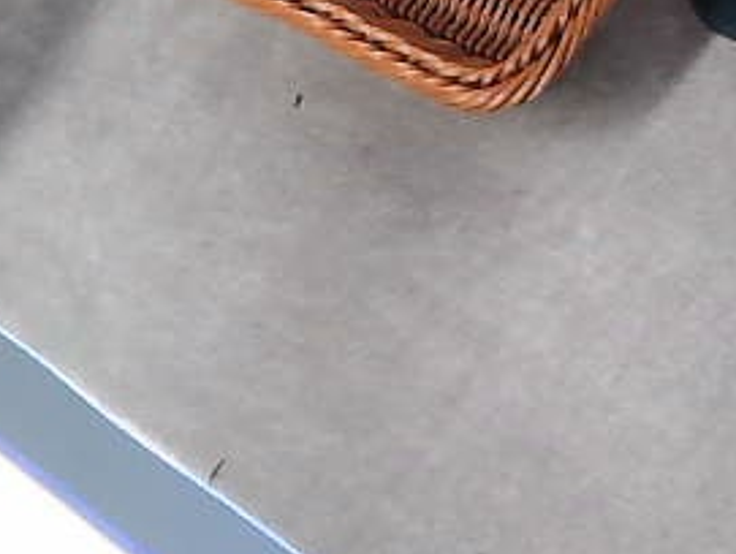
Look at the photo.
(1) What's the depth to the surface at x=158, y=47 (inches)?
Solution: 22 in from the camera.
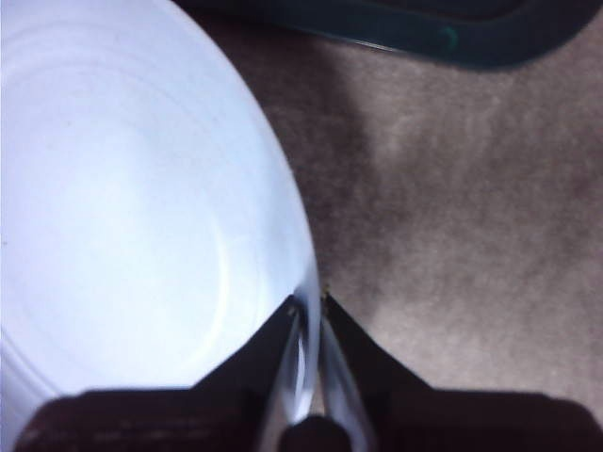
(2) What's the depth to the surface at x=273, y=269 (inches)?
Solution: 6 in from the camera.
